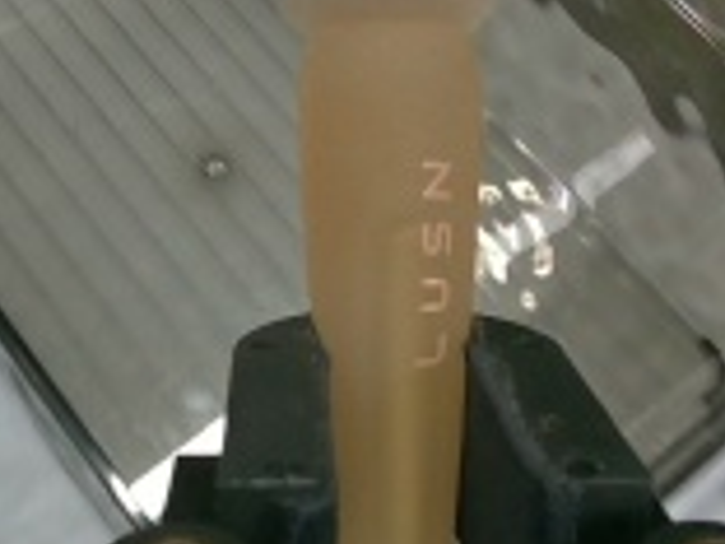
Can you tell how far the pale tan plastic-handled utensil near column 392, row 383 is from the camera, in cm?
~8.3 cm

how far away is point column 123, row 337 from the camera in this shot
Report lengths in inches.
~9.6 in

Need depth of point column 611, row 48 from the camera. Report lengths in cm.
~24.0 cm

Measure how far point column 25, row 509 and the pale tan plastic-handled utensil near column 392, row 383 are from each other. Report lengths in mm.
~168 mm

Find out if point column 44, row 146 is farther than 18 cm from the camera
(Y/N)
Y

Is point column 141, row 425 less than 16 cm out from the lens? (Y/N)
N

